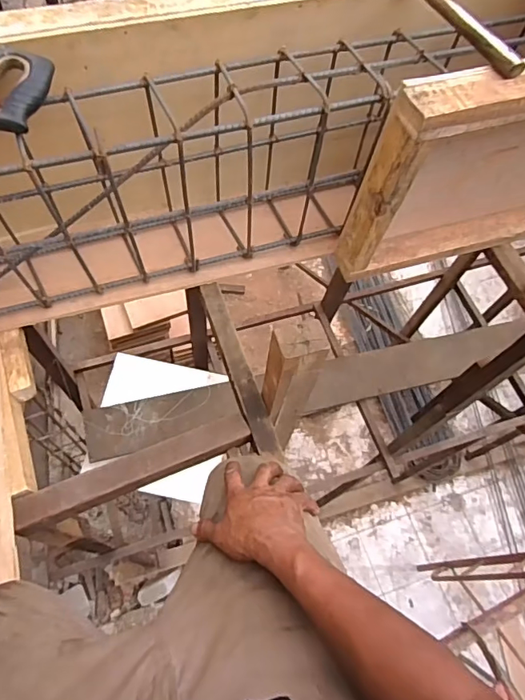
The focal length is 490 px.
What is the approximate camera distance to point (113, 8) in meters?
0.654

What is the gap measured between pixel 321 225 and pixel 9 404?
0.679 metres

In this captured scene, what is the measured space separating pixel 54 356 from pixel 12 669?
140.0cm

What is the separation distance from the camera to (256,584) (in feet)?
1.841

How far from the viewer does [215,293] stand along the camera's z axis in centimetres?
93.7

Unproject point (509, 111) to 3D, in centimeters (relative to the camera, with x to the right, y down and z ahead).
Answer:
(32.3, -31.5, 64.2)

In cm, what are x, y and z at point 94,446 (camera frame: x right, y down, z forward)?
(-63.1, 35.4, 182.9)

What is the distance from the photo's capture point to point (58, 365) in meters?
1.793

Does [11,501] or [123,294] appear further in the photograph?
[123,294]

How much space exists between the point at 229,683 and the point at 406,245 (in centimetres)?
78.2

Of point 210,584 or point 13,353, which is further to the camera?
point 13,353

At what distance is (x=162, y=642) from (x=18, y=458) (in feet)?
1.323

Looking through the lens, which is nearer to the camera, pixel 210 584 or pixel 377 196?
pixel 210 584

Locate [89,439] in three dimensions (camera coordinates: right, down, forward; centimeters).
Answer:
(-65.0, 32.9, 182.1)

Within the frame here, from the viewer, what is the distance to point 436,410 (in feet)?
5.019

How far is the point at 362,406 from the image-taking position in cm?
201.2

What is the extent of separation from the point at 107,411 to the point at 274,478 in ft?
4.471

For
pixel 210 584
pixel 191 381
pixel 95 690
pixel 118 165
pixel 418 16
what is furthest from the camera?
pixel 191 381

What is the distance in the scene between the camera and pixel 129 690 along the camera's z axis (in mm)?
498

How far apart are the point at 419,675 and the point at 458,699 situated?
0.095ft

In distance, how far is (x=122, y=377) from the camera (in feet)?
6.509

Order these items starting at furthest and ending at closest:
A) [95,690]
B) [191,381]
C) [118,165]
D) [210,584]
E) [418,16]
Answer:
[191,381]
[418,16]
[118,165]
[210,584]
[95,690]

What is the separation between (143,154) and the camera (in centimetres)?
71.1
